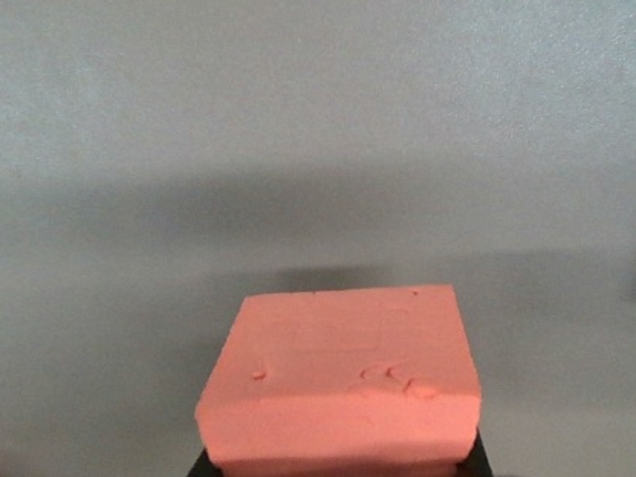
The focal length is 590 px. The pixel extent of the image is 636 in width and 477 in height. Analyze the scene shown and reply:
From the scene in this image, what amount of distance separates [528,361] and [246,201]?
0.473ft

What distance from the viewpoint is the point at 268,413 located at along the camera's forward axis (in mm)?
128

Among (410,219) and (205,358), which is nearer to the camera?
(410,219)

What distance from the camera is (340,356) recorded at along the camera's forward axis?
141 millimetres

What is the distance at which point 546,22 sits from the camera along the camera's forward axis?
229 millimetres

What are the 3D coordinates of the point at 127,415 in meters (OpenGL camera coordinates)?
(-0.090, -0.084, -0.294)

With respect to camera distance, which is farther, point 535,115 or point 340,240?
point 340,240

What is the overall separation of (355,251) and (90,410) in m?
0.150

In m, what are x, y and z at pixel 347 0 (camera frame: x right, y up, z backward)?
(0.012, 0.098, -0.241)

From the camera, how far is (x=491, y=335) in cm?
25.8

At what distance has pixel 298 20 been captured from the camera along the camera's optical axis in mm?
245

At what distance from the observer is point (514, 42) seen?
23.2 cm

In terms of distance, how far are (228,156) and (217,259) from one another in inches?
1.81

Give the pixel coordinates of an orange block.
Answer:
[340,399]

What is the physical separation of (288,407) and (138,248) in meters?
0.170

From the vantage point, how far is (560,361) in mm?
255

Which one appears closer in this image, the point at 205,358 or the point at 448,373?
the point at 448,373

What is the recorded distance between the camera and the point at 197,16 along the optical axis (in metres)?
0.252
